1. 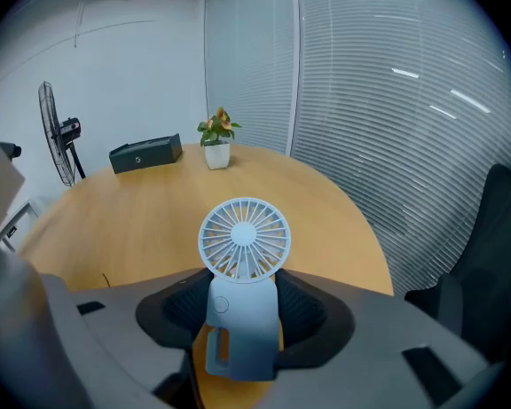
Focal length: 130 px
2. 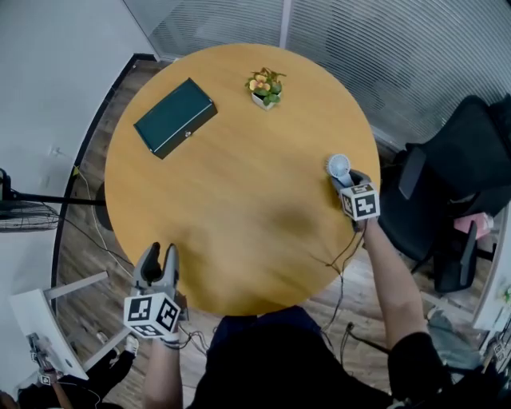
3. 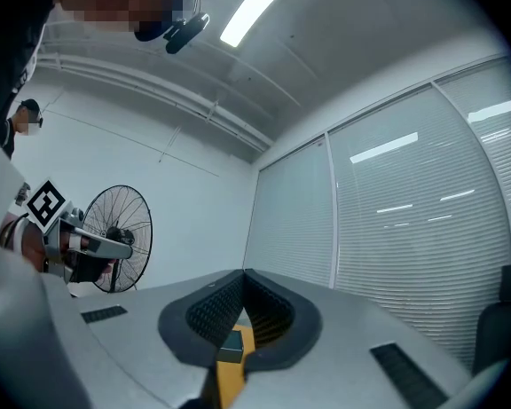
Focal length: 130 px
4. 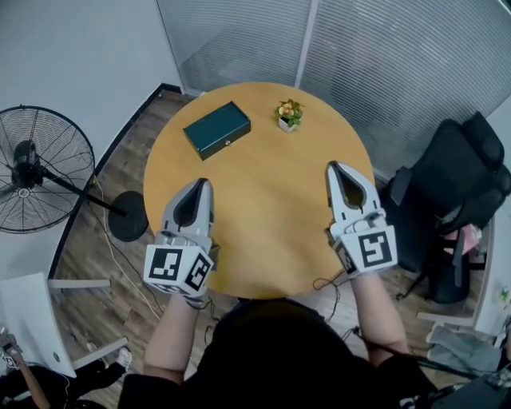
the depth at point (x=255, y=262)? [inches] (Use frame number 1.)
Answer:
I'd say 3.5 inches.
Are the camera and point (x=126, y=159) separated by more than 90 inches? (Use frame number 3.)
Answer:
no
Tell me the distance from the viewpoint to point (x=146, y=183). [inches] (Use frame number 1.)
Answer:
About 11.0 inches.
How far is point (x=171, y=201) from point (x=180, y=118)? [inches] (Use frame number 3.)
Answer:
I get 56.6 inches.
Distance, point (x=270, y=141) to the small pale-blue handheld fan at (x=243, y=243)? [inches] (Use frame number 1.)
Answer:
33.8 inches
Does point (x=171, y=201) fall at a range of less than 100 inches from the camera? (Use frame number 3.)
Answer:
yes
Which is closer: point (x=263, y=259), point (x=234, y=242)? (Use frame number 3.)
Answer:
Point (x=263, y=259), I think.
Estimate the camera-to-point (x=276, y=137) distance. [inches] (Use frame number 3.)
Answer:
I'd estimate 76.2 inches.
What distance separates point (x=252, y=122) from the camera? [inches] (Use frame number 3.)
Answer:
Maybe 92.3 inches.
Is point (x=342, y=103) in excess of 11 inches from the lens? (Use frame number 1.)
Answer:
yes
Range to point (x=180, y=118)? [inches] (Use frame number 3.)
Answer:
69.4 inches from the camera.
